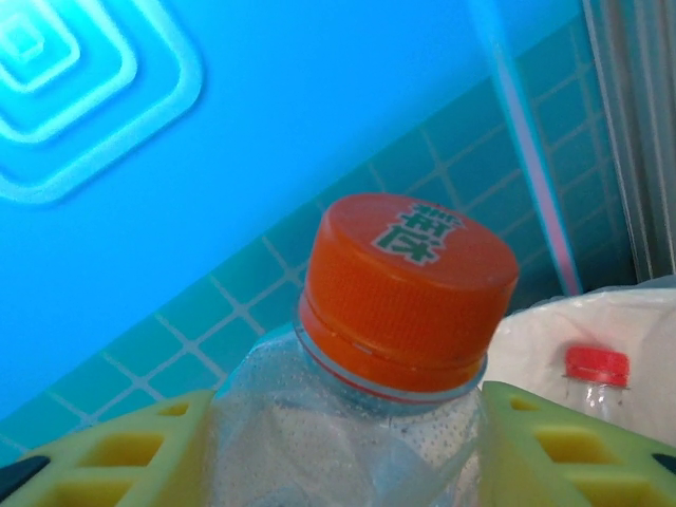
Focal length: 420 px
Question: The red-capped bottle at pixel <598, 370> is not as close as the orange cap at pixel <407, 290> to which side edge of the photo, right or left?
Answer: left

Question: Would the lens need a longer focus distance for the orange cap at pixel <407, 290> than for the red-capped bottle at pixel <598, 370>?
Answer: no

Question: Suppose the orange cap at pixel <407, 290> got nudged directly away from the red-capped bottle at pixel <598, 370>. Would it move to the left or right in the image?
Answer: left

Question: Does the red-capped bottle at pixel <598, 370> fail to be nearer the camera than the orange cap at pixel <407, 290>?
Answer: yes

